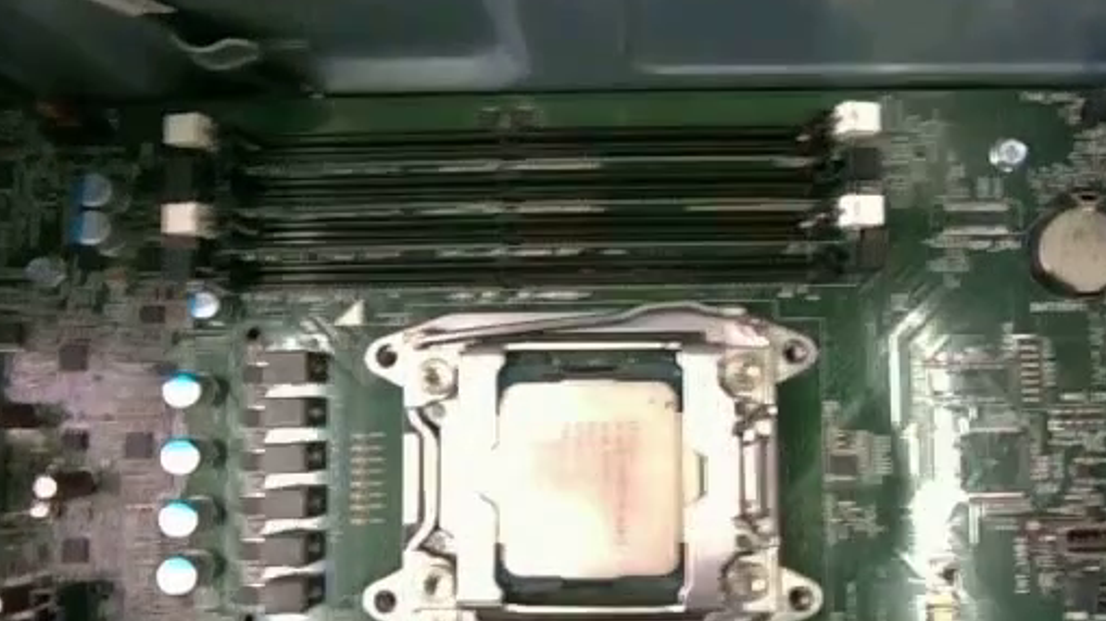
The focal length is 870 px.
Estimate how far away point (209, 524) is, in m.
0.196
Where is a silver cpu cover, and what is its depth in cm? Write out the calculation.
Location: (585, 483)
Endpoints: (405, 476), (774, 476)
Size in the image = 774 - 405 = 369 px
Actual size ~ 8.3 cm
Depth = focal length * actual size / size in the image = 870 * 8.3 / 369 = 19.6 cm
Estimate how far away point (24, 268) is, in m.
0.203
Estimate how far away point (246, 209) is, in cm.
20.0
